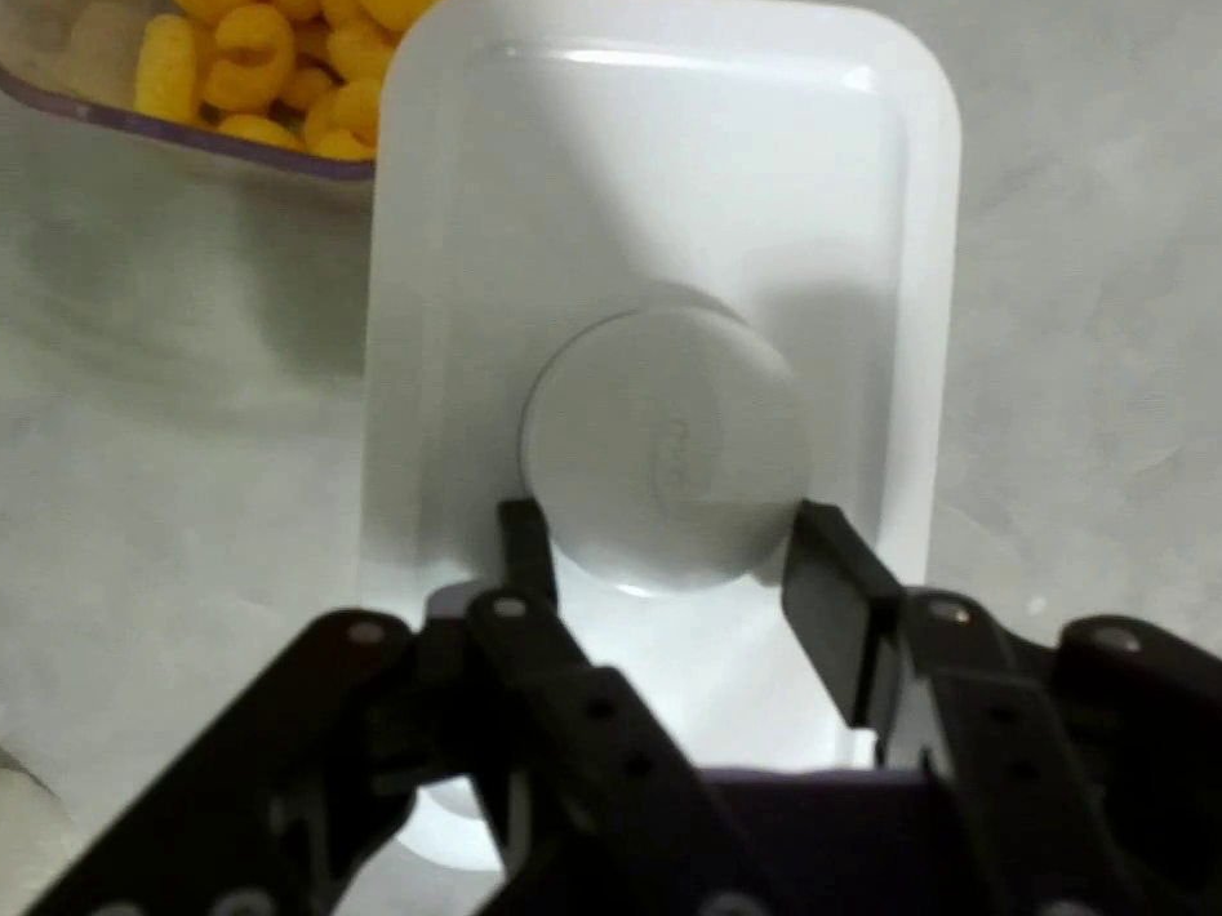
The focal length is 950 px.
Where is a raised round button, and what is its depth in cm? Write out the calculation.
Location: (665, 427)
Opposite edges: (520, 454), (806, 444)
Span in the image = √((806 − 520)² + (454 − 444)²) = 286 px
Real span ≈ 5.3 cm
Distance from the camera = focal length × real span ÷ span in the image = 950 × 5.3 ÷ 286 = 17.6 cm
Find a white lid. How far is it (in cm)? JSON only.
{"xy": [700, 168], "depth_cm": 17.8}
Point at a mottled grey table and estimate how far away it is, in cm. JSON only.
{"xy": [1136, 323], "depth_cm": 38.5}
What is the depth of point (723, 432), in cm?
17.4
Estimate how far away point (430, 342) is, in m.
0.176
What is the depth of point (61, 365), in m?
0.345
